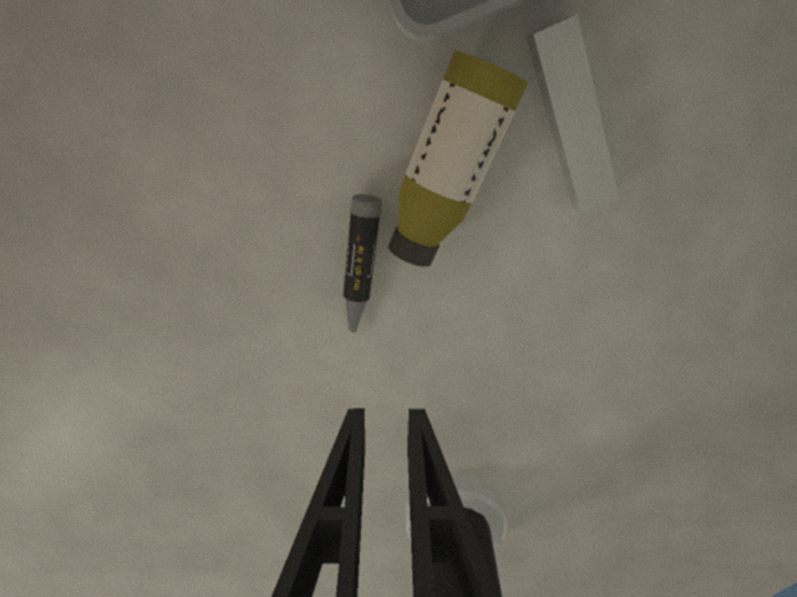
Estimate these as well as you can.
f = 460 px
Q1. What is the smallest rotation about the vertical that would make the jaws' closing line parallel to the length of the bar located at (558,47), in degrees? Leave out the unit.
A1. 66

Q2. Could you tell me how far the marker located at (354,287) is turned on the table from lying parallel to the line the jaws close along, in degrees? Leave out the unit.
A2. 83

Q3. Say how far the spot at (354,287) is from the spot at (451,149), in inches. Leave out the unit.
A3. 4.4

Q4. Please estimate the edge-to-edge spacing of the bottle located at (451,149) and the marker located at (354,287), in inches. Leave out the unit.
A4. 0.4

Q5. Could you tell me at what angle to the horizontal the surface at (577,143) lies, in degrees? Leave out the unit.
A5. 0

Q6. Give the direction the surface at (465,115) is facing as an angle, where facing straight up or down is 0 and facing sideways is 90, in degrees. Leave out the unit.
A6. 15

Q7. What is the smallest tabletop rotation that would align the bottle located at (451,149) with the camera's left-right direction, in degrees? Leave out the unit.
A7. 68

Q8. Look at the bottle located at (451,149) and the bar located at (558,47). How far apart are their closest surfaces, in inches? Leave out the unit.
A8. 0.4

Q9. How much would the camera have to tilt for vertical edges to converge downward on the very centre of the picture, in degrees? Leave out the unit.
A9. 26

